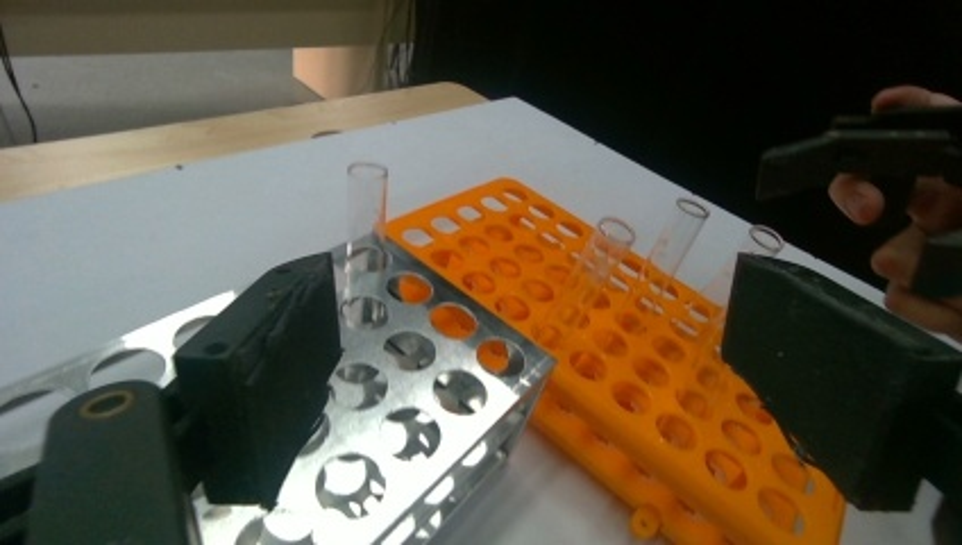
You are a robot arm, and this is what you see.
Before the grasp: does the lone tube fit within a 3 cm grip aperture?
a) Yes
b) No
a)
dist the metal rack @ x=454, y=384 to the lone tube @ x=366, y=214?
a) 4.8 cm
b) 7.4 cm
b)
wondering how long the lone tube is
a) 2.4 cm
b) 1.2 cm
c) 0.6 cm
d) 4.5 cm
d)
